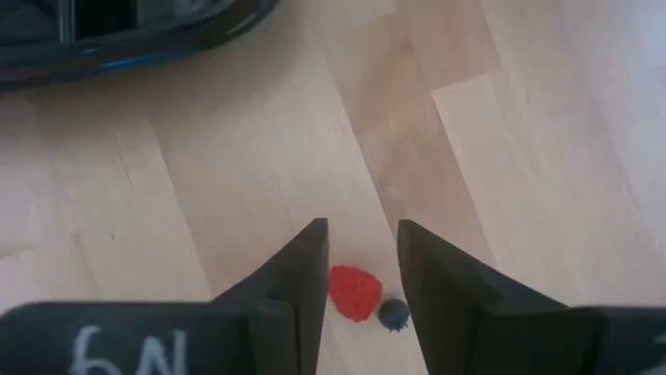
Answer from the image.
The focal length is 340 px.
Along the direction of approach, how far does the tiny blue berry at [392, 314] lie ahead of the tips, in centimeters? 3.6 centimeters
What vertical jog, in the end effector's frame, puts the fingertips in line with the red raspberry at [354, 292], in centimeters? 4.4 centimeters down
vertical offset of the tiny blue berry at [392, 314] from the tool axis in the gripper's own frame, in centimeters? 5.9 centimeters down
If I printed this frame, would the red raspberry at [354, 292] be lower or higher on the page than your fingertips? lower
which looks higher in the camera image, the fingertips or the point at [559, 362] the fingertips
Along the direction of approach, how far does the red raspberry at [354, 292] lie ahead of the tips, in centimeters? 3.4 centimeters
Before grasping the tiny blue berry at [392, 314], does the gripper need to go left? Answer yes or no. no
